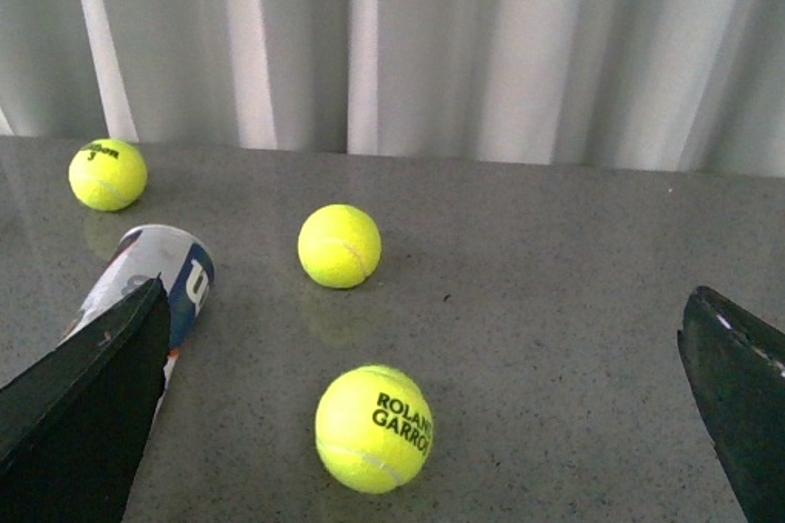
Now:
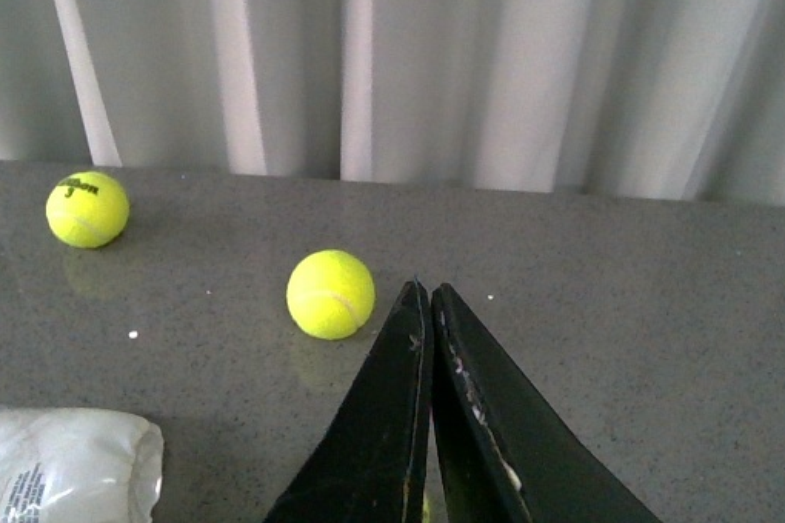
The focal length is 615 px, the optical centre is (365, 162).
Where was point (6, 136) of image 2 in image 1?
[29, 114]
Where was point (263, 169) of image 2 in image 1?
[274, 144]
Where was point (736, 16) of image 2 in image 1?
out of view
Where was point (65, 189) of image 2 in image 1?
[87, 153]
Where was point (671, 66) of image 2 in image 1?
[663, 40]
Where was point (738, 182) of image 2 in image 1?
[731, 156]
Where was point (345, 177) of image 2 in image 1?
[352, 151]
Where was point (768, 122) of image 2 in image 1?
[759, 96]
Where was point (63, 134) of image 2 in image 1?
[82, 113]
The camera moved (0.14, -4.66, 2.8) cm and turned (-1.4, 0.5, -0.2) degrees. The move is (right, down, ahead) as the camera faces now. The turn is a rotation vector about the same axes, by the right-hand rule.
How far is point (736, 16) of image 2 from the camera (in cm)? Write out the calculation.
In image 1: out of view, so can't triangulate
Estimated depth ~ 54.9 cm
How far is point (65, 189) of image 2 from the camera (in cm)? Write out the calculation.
In image 1: (87, 153)
Lens distortion: small
With the camera's turn undone = (87, 153) rotated by (1.4, -0.5, 0.2) degrees = (80, 137)
Disparity in y = 137 - 189 = -52 px
Pixels from centre = 137 - 162 = -25 px
Depth = (focal length * move down - pixels from centre * move ahead) / disparity = (615 * (-4.66) - (-25) * 2.8) / (-52) = (-2865.9 - (-70)) / (-52) = -2795.9 / (-52) = 53.8 cm
